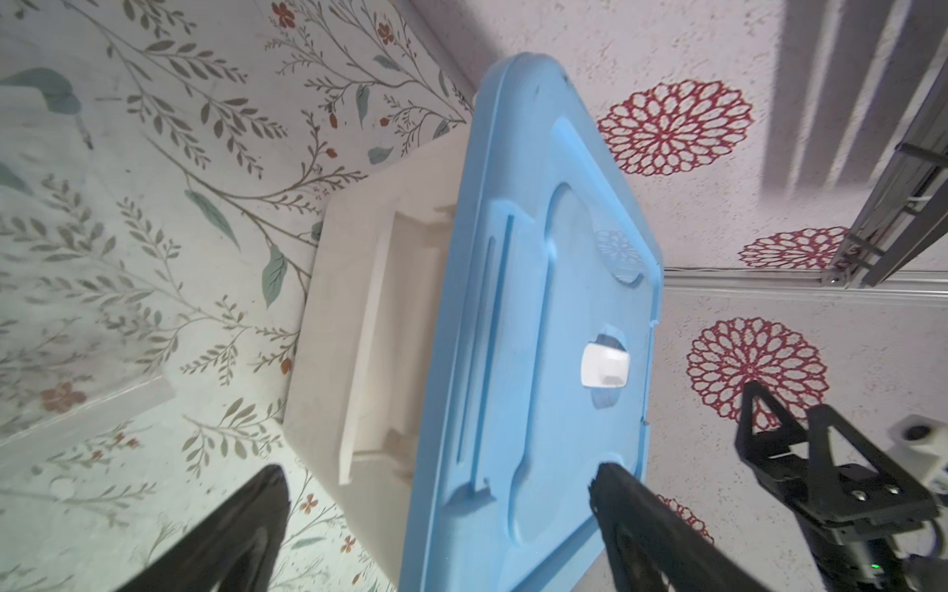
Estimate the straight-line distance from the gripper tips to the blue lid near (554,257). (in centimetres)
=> The gap is 10.2 cm.
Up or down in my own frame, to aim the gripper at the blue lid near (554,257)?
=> It's up in the gripper's frame.
